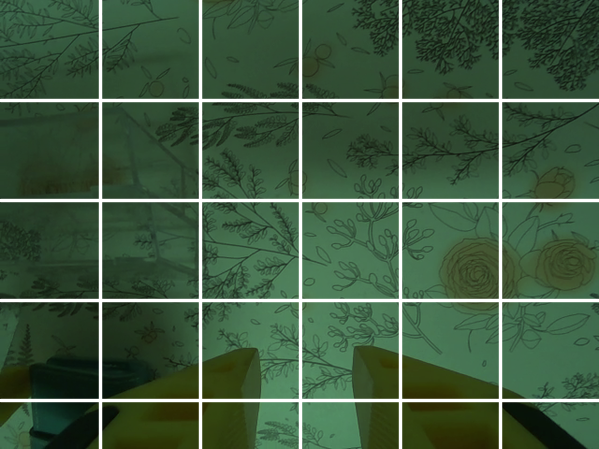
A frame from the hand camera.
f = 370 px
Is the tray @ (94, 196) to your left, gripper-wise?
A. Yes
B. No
A.
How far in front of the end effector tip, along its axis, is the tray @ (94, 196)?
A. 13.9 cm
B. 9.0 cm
A.
